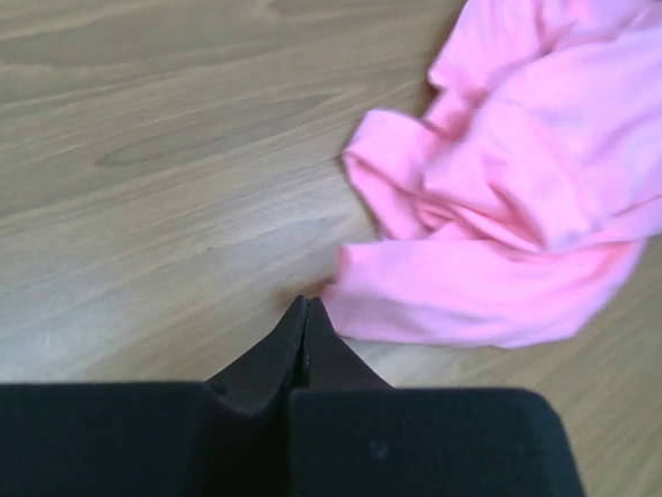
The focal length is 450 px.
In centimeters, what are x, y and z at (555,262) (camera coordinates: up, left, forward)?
(-1.0, -15.9, 31.6)

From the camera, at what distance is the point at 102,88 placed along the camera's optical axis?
0.25 meters

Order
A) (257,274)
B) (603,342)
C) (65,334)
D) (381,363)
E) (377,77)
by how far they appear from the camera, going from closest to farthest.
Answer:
1. (65,334)
2. (257,274)
3. (381,363)
4. (377,77)
5. (603,342)

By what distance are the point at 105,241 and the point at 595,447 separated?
14.91 inches

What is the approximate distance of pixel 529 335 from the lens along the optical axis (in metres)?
0.31

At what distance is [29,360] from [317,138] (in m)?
0.21

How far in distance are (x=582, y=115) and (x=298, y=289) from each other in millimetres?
254

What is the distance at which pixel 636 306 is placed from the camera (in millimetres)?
390

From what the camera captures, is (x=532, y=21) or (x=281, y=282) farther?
(x=532, y=21)

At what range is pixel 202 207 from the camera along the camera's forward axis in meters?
0.26

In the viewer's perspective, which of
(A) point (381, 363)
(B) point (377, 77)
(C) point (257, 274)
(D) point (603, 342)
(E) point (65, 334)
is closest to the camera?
(E) point (65, 334)

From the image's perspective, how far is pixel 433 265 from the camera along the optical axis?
276 millimetres

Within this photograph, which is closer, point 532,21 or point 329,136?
point 329,136

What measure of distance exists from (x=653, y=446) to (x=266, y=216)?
0.37 m

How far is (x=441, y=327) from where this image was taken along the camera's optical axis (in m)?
0.28

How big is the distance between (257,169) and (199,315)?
0.10 meters

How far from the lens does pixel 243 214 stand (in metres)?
0.27

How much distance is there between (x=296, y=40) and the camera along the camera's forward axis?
12.01 inches

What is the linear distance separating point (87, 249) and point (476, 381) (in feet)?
0.86

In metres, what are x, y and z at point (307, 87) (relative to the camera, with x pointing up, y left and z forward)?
(0.109, 0.016, 0.302)

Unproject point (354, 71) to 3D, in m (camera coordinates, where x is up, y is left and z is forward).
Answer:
(0.126, -0.017, 0.319)

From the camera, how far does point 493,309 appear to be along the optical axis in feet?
0.94

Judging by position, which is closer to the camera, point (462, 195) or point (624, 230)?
point (462, 195)
